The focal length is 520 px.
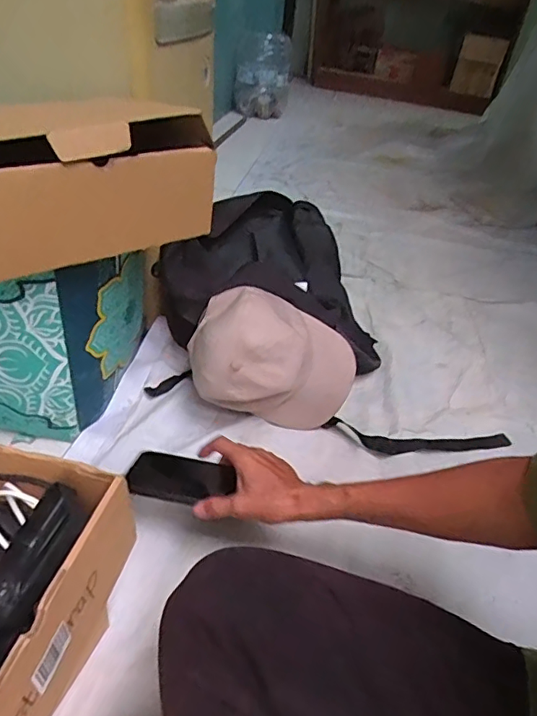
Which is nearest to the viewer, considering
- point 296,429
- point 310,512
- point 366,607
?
point 366,607

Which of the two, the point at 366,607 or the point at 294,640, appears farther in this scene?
the point at 366,607

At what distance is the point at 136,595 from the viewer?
1.864 ft

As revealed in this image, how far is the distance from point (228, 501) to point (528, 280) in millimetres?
1078

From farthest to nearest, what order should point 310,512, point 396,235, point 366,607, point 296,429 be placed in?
point 396,235 → point 296,429 → point 310,512 → point 366,607

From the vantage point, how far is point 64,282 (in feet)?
1.961

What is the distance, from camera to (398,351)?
0.989m

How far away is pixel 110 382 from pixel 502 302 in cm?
90.8

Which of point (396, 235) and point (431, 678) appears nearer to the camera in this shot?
point (431, 678)

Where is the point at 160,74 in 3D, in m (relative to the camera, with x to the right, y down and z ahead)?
(-0.153, -0.401, 0.738)

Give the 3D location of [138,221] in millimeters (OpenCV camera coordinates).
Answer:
(-140, -147, 564)

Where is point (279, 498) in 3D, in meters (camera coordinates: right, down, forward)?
(0.012, 0.147, 0.544)

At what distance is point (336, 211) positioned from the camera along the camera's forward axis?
5.063 ft

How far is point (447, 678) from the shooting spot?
1.229ft

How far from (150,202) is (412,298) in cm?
77.1

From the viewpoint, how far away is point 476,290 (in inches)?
49.12

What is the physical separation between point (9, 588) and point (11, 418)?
1.102 feet

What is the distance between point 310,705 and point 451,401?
64.4cm

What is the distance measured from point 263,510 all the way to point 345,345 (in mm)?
329

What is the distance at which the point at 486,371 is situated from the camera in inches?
38.56

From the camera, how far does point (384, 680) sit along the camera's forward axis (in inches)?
14.31

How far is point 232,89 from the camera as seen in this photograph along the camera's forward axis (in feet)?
7.399

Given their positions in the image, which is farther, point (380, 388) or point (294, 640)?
point (380, 388)
